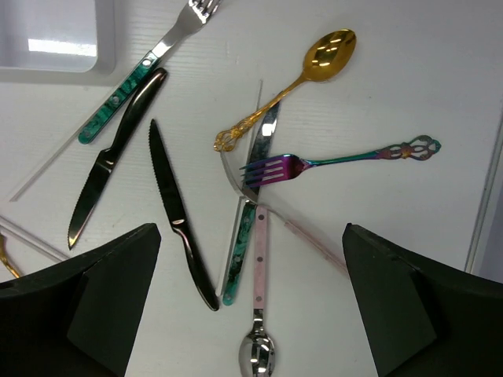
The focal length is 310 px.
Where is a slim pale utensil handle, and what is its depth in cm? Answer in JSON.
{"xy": [261, 214], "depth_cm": 32.4}
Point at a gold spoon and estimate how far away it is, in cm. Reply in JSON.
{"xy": [328, 55], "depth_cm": 27.5}
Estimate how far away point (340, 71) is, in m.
0.284
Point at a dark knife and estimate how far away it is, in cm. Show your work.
Position in the image: (165, 177)
Edge pixels: (149, 133), (209, 308)
Size in pixels = sqrt((209 - 149)^2 + (308 - 133)^2) = 185 px
Actual size: about 20.2 cm
Depth = focal length * actual size / size in pixels = 310 * 20.2 / 185 = 33.8 cm
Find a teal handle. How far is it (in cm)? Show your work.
Position in the image: (149, 63)
Edge pixels: (80, 142), (155, 56)
Size in pixels = sqrt((155 - 80)^2 + (142 - 56)^2) = 114 px
Actual size: about 11.4 cm
Depth = focal length * actual size / size in pixels = 310 * 11.4 / 114 = 31.0 cm
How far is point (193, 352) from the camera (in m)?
0.364
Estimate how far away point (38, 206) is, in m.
0.327
